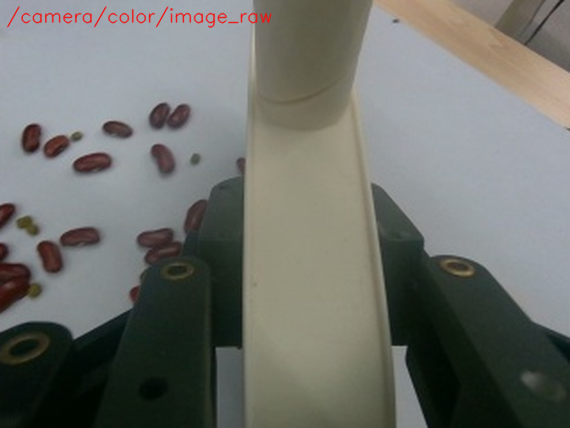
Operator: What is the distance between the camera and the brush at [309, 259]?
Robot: 7.6 cm from the camera.
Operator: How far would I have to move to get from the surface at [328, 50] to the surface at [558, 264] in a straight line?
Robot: 18.1 cm
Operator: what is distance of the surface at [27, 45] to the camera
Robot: Roughly 20.2 cm.
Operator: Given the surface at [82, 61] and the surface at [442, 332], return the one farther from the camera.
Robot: It would be the surface at [82, 61].
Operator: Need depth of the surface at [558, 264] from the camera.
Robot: Estimated at 19.5 cm.
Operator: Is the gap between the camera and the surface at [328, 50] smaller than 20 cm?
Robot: yes
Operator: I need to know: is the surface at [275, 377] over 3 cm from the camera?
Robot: yes
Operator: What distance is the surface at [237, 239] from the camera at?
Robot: Somewhere near 8.0 cm.
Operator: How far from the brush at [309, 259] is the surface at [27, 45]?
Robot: It's about 21.7 cm.
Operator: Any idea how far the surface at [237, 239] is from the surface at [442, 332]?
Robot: Roughly 4.1 cm in a straight line.
